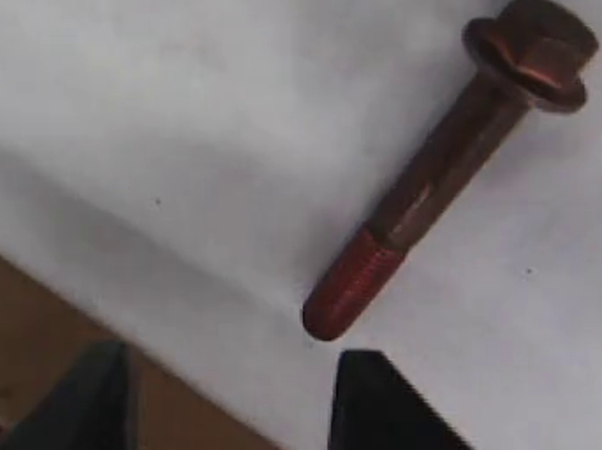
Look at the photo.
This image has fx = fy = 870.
[request] What's the depth of the point at x=13, y=294 in this frame (meters)? A rough figure will do. Answer in a sentence.
[reply] The point at x=13, y=294 is at a depth of 0.19 m.
[request] Estimate how far from the lens the point at x=470, y=97 is. I need it in meters. A rough figure will do. Answer in a sentence.
[reply] The point at x=470, y=97 lies at roughly 0.14 m from the camera.
[request] Please report the distance between the lens and the point at x=594, y=48. I need it in meters. A rough figure will do. Answer in a sentence.
[reply] As far as I can tell, the point at x=594, y=48 is 0.13 m from the camera.
[request] Compared to the point at x=430, y=9, how much farther from the lens is the point at x=85, y=143 (meters)? A rough figure will do. Answer in a sentence.
[reply] The depth of the point at x=85, y=143 exceeds that of the point at x=430, y=9 by 0.03 m.
[request] Quick one: depth of the point at x=426, y=357 (meters)? A rough figure will do. Answer in a sentence.
[reply] From the viewpoint of this photo, the point at x=426, y=357 is 0.17 m away.
